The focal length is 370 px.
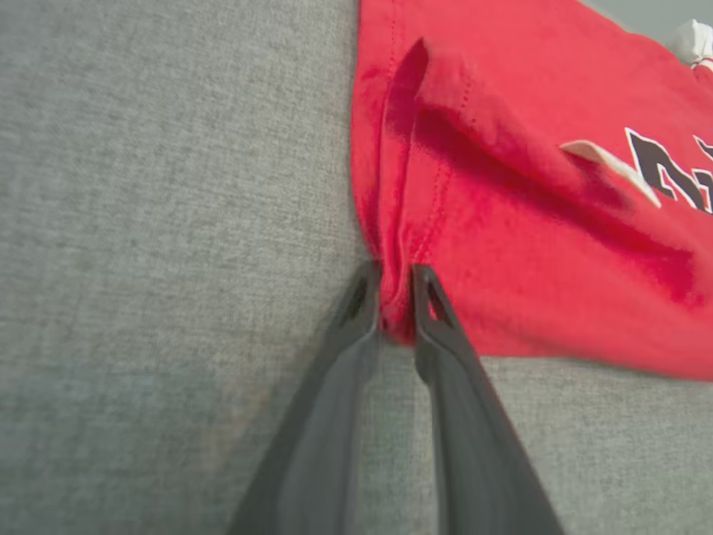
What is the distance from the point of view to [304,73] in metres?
0.111

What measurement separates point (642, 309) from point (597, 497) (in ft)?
0.221

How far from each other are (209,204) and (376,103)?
6.1 cm

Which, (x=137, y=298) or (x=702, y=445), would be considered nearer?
(x=137, y=298)

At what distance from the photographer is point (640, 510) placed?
0.115m

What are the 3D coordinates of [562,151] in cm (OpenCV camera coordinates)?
(7.5, -4.2, 12.5)

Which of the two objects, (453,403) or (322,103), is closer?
(453,403)

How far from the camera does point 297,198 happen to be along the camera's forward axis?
9.9cm

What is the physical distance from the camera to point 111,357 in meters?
0.078

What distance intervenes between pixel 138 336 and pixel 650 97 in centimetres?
27.7

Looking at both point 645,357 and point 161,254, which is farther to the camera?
point 645,357

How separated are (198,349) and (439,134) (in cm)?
9.5

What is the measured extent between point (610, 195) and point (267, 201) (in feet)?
0.392

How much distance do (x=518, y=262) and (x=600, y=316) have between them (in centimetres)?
3.7

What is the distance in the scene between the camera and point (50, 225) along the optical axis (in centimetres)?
8.0

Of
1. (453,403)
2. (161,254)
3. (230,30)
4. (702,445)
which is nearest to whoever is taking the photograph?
(453,403)

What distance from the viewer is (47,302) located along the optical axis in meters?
0.076

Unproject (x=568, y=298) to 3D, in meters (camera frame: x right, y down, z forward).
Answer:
(0.071, 0.010, 0.117)

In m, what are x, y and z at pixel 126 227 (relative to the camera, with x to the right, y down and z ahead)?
(-0.051, -0.009, 0.084)

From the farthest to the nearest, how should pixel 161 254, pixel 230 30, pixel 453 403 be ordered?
1. pixel 230 30
2. pixel 161 254
3. pixel 453 403

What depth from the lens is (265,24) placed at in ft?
0.363

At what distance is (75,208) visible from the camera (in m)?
0.082

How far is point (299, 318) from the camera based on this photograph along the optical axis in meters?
0.092
